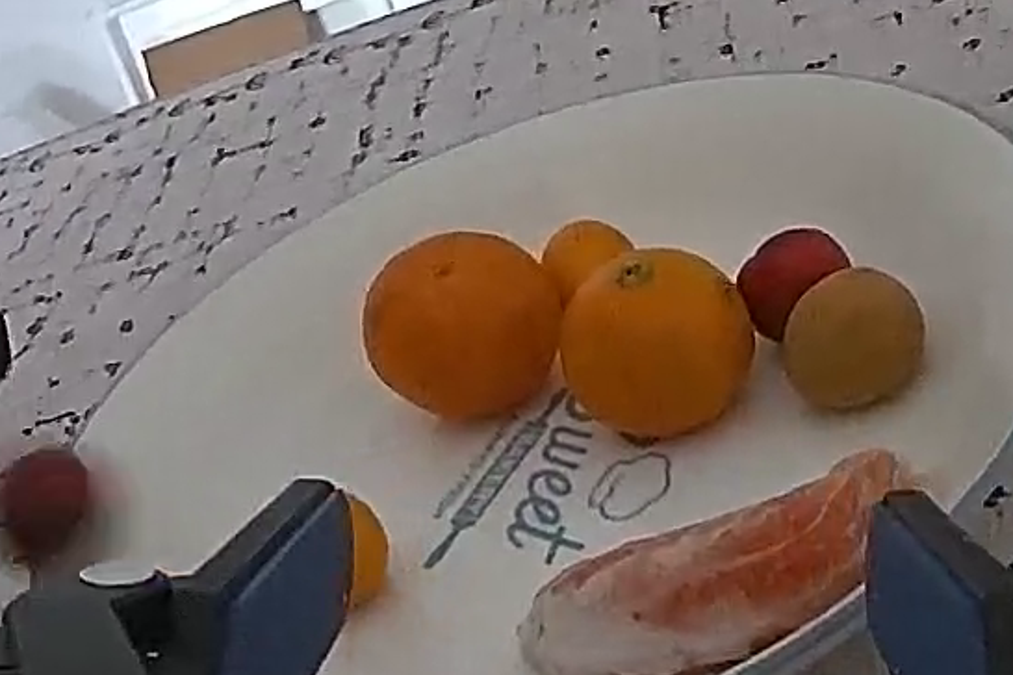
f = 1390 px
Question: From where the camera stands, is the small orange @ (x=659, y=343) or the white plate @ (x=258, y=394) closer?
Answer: the small orange

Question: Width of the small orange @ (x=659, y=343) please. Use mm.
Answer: approx. 37 mm

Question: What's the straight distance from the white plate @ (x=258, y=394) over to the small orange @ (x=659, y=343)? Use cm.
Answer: approx. 10.3 cm

